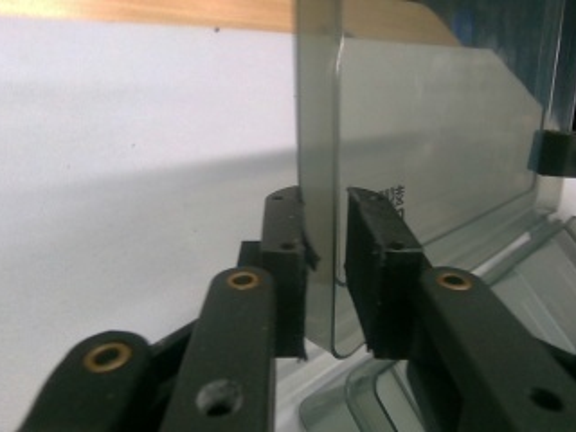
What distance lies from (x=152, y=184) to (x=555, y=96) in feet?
0.730

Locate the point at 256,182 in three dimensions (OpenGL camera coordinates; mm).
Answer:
(-14, 14, -170)

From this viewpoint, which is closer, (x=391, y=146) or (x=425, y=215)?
(x=391, y=146)

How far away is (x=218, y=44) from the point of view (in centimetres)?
20.9

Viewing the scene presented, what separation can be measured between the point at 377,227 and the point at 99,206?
0.311 feet

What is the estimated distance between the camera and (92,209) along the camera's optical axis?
0.421 ft

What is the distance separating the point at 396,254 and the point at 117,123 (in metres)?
0.124

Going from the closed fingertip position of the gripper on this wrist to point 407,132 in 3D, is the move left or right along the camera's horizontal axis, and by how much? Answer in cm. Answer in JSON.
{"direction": "right", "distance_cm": 3.8}

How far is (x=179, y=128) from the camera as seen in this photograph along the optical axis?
0.164 metres

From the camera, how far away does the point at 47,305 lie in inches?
4.24

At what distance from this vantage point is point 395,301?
0.076 m

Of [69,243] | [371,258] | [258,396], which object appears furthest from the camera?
[69,243]

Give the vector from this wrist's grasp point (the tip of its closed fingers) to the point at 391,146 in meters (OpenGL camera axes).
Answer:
(0.030, 0.028, -0.034)

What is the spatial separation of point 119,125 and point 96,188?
0.031 meters

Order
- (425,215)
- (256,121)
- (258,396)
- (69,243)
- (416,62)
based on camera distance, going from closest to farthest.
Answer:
1. (258,396)
2. (69,243)
3. (416,62)
4. (425,215)
5. (256,121)

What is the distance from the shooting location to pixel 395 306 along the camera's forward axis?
76mm

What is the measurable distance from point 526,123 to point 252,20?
19.2cm

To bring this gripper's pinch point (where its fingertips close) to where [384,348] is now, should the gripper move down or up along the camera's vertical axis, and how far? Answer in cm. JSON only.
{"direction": "down", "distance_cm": 2.5}

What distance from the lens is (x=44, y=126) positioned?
0.135m

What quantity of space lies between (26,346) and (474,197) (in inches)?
7.49

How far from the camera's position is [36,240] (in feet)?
0.377

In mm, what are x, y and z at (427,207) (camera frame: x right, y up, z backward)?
(61, 4, -171)

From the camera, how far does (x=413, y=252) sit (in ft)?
0.242

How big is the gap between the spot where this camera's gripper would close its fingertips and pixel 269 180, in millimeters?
67

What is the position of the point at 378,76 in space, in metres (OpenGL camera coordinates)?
(0.030, 0.047, -0.131)

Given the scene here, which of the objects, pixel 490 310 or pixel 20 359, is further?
pixel 20 359

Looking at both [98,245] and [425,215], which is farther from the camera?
[425,215]
